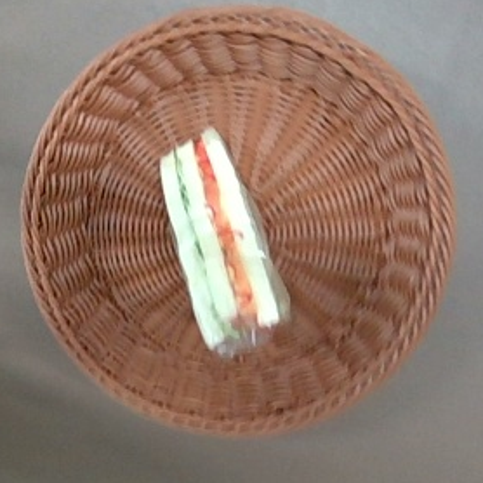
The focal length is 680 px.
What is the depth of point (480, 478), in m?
0.552
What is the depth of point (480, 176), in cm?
47.3
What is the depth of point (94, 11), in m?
0.469
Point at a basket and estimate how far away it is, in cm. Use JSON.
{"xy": [330, 139], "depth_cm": 46.4}
